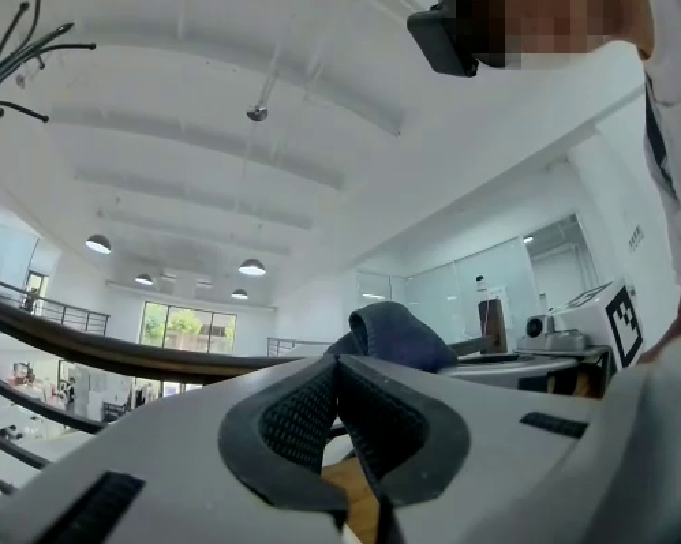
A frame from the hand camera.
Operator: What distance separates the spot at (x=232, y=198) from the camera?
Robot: 14.2 feet.
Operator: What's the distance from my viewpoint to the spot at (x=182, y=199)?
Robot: 12.7 feet.
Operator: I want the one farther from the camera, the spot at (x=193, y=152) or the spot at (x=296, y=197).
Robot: The spot at (x=296, y=197).
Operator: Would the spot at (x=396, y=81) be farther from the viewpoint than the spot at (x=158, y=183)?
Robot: No.
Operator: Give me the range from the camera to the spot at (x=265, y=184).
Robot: 13.3 feet.
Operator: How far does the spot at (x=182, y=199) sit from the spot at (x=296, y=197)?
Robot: 8.9 feet.
